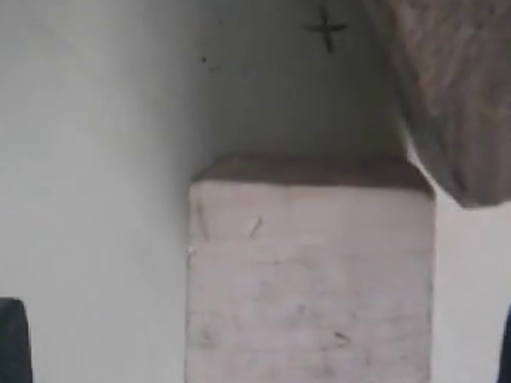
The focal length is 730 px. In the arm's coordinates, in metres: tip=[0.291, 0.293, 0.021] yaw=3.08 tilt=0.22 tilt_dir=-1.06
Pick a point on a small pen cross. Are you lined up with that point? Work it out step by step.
Small pen cross: pixel (324, 25)
Going straight down, the gripper lands at: (273, 354)
Offset right in the image ≈ 0.006 m
Offset up in the image ≈ 0.053 m
Image right, in the arm's axes = (cos(yaw), sin(yaw)) = (cos(3.08), sin(3.08)) = (-0.998, 0.062)
Image up, in the arm's axes = (-sin(yaw), cos(yaw)) = (-0.062, -0.998)
Move = offset right · image right + offset up · image up = 0.006 · (-0.998, 0.062) + 0.053 · (-0.062, -0.998) = (-0.009, -0.053) m
Target = tip + move = (0.291, 0.293) + (-0.009, -0.053) = (0.282, 0.240) m
Distance to move = √((-0.009)² + (-0.053)²) = 0.054 m
Lined up (within 0.02 m)? 0.054 ≥ 0.02, so no
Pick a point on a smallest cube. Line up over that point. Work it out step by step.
Smallest cube: pixel (311, 288)
Going straight down, the gripper lands at: (273, 354)
Offset right in the image ≈ 0.006 m
Offset up in the image ≈ 0.011 m
Image right, in the arm's axes = (cos(yaw), sin(yaw)) = (cos(3.08), sin(3.08)) = (-0.998, 0.062)
Image up, in the arm's axes = (-sin(yaw), cos(yaw)) = (-0.062, -0.998)
Move = offset right · image right + offset up · image up = 0.006 · (-0.998, 0.062) + 0.011 · (-0.062, -0.998) = (-0.007, -0.011) m
Target = tip + move = (0.291, 0.293) + (-0.007, -0.011) = (0.284, 0.282) m
Distance to move = √((-0.007)² + (-0.011)²) = 0.013 m
Lined up before the move (within 0.02 m)? 0.013 < 0.02, so yes
